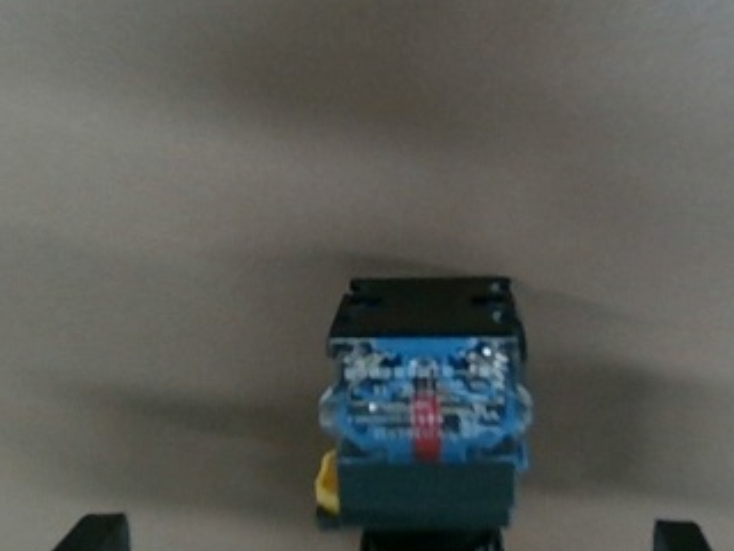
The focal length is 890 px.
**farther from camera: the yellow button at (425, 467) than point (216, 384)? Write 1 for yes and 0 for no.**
0

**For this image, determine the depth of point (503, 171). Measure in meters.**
0.166 meters.

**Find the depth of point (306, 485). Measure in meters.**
0.197 meters.

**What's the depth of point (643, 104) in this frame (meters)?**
0.157 meters.

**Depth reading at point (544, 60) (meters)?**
0.157 meters.

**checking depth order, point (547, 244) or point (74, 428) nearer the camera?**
Point (547, 244).

